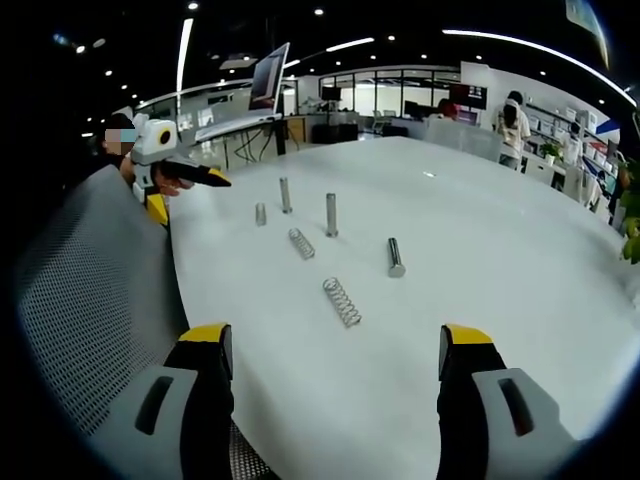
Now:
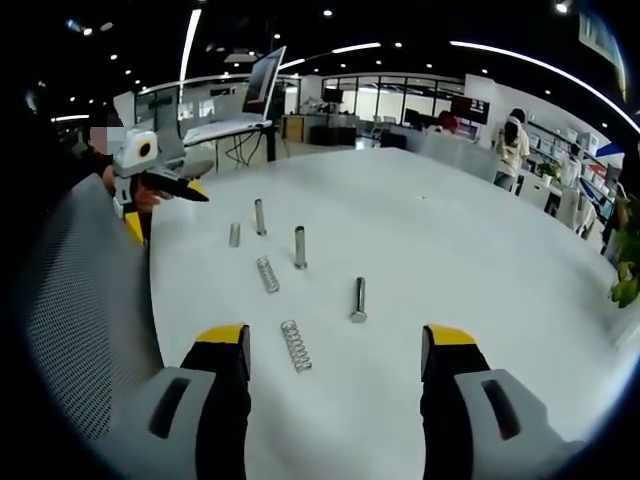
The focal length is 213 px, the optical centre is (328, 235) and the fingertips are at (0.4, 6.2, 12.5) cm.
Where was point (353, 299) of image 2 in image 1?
[389, 255]
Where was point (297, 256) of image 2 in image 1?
[328, 224]
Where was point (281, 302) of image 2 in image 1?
[318, 266]
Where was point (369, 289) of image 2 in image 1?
[401, 248]
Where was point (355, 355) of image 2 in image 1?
[400, 306]
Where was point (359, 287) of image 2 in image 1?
[393, 246]
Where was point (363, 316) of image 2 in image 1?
[402, 269]
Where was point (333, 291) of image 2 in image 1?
[368, 252]
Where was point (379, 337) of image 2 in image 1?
[418, 291]
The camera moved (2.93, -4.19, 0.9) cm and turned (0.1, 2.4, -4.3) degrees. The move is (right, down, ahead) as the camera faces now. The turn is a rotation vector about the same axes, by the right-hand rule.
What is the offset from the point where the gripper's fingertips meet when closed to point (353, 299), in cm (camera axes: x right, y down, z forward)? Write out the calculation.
Same point in image 1: (389, 255)
Lens distortion: small
Without the rotation = (389, 255) rotated by (-0.1, -2.4, 4.3) degrees = (378, 259)
Disparity in y = 259 − 299 = -40 px
Pixels from centre = 259 − 235 = 24 px
Depth = (focal length × move down − pixels from centre × move ahead) ÷ disparity = (213 × (-4.19) − 24 × 0.9) ÷ (-40) = (-892.47 − 21.6) ÷ (-40) = -914.07 ÷ (-40) = 22.9 cm
Right of the camera ≈ 2.8 cm
Down from the camera ≈ 7.2 cm
From the fingertips = (right, down, depth) − fingertips = (2.8, 7.2, 22.9) − (0.4, 6.2, 12.5) = (2.4, 1.0, 10.4) cm
Between the fingers? no
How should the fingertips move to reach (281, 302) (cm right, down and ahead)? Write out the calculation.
Same point in image 1: (318, 266)
Lens distortion: too large to triangulate
Depth ≈ 22.6 cm
Right of the camera ≈ -5.2 cm
Down from the camera ≈ 7.5 cm
From the fingertips = (right, down, depth) − fingertips = (-5.2, 7.5, 22.6) − (0.4, 6.2, 12.5) = (-5.6, 1.3, 10.1) cm
Between the fingers? no
